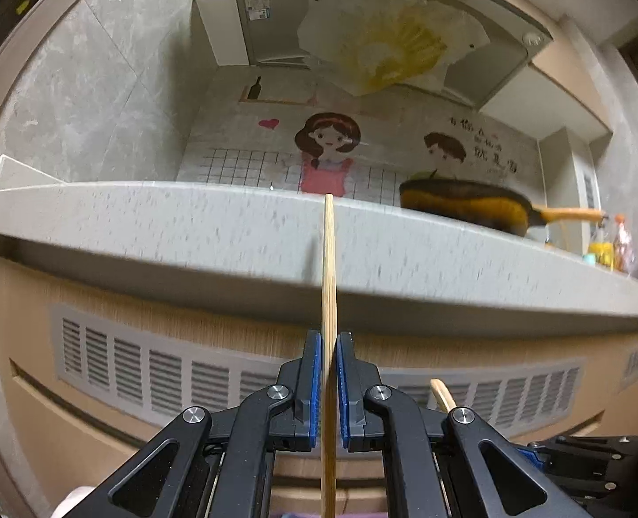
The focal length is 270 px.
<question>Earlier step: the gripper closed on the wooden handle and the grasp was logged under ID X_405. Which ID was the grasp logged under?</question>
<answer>The grasp was logged under ID X_405.</answer>
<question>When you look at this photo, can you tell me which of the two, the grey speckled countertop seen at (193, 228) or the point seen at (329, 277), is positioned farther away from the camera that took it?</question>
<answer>The grey speckled countertop.</answer>
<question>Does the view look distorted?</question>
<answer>Yes, the wide-angle view makes straight edges look curved.</answer>
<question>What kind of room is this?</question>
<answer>A kitchen</answer>
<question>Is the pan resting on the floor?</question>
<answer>No, the pan is up on the countertop.</answer>
